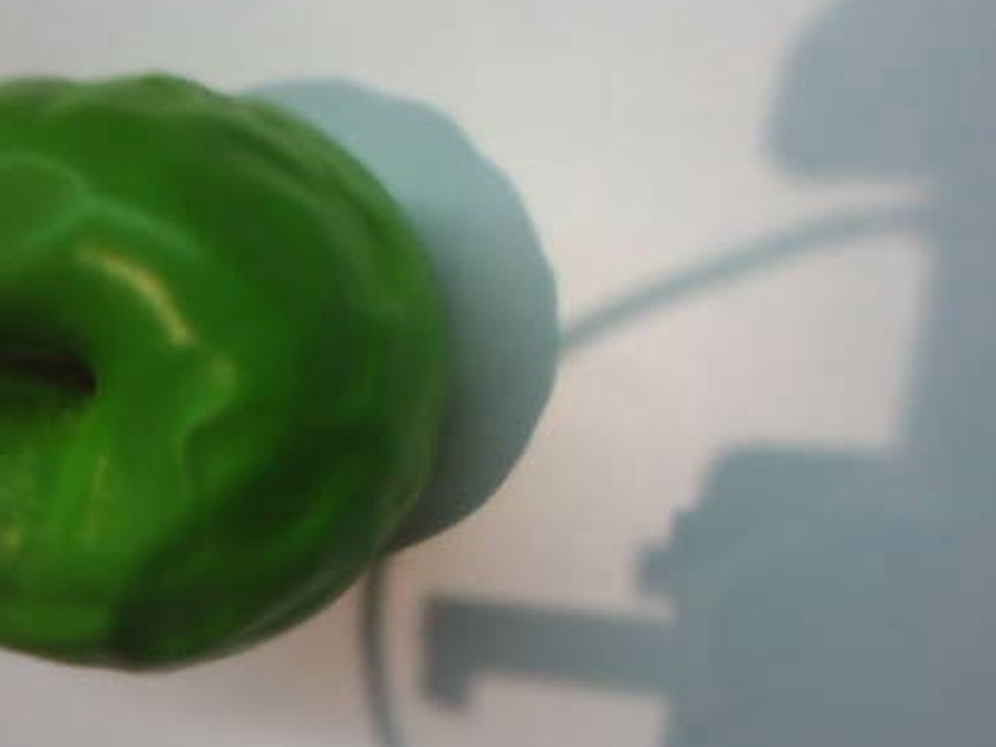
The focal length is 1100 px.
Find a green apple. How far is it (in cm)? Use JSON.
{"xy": [122, 368], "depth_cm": 12.0}
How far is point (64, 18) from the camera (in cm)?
19.6
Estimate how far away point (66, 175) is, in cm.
12.2
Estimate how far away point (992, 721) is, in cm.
16.6
